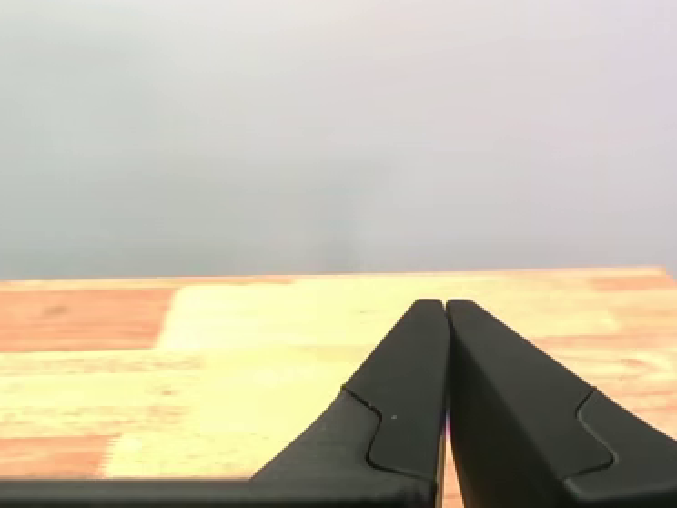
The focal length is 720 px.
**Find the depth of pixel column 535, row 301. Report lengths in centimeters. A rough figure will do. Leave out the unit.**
49

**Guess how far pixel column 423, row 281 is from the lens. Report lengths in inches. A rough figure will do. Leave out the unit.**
20

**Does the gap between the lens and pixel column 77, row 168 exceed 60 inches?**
No.

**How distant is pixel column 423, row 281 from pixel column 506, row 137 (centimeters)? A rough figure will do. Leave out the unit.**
57

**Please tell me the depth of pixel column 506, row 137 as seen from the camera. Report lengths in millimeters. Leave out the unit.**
1025

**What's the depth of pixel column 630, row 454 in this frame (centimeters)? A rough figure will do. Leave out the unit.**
6

